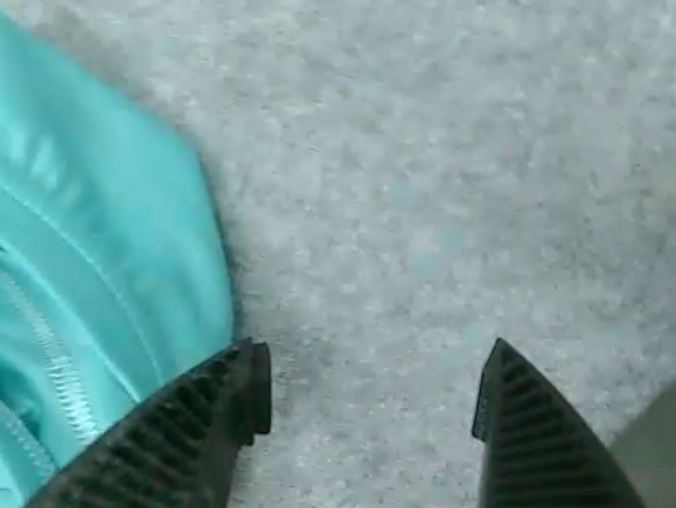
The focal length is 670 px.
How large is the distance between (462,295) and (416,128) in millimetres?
61

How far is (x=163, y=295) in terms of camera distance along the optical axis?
8.56 inches

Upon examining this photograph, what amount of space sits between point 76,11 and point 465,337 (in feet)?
0.583

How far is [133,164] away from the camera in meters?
0.223

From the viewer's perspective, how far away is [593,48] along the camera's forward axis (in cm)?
23.6

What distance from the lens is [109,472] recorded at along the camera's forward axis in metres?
0.093

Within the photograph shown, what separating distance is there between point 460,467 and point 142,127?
0.166 m

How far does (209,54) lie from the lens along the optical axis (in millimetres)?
235

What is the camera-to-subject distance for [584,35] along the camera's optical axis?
9.29 inches

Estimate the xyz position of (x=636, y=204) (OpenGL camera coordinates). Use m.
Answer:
(0.104, 0.017, -0.242)

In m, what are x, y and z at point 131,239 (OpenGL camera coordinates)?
(-0.067, 0.005, -0.218)

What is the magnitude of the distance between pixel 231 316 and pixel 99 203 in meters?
0.058

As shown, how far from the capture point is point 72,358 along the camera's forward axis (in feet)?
0.667

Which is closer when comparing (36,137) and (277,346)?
(36,137)

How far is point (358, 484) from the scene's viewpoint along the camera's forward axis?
0.251 m

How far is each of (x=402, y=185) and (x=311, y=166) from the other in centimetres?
3.3

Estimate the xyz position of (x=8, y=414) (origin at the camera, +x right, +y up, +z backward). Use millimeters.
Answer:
(-104, -50, -209)

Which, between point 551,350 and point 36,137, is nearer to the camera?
point 36,137

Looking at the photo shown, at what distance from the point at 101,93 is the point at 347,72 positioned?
3.27 inches

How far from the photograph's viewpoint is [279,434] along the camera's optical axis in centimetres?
24.9
